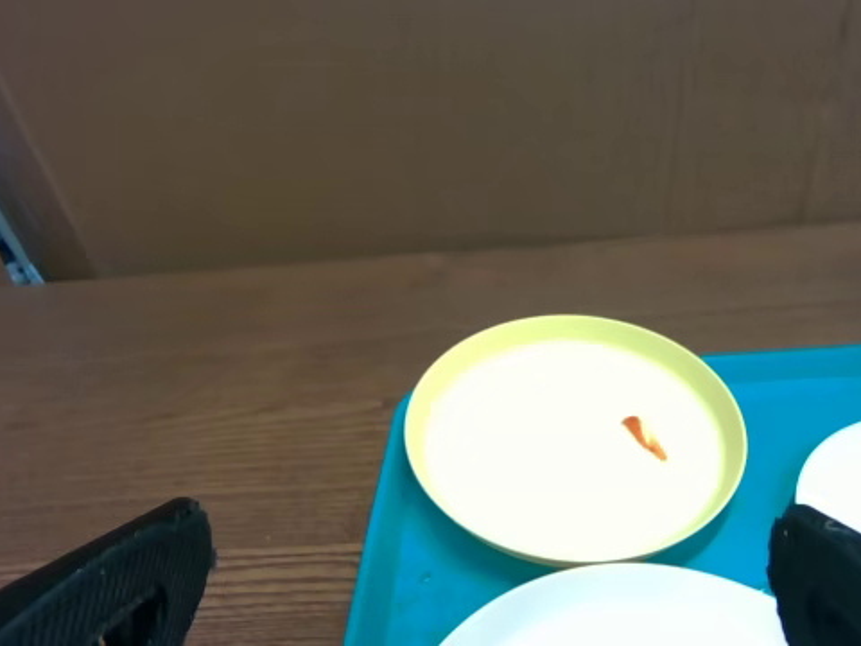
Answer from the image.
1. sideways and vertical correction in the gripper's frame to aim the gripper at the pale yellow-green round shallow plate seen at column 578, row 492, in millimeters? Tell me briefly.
It's 47 mm right and 142 mm down.
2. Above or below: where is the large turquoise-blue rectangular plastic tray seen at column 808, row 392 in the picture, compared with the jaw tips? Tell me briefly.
The large turquoise-blue rectangular plastic tray seen at column 808, row 392 appears above the jaw tips in the picture.
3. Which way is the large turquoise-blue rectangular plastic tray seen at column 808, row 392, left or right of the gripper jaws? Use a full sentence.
For alignment with the large turquoise-blue rectangular plastic tray seen at column 808, row 392, the direction of travel is right.
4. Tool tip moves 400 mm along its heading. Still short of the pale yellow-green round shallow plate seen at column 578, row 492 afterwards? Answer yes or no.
No.
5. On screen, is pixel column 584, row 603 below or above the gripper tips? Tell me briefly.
In the photo, pixel column 584, row 603 is below the gripper tips.
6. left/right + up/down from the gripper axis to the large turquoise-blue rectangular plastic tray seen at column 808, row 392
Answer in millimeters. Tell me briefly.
The gripper should go 203 mm right and 129 mm down.
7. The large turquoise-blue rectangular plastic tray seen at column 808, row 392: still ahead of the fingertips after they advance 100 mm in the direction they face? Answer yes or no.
Yes.
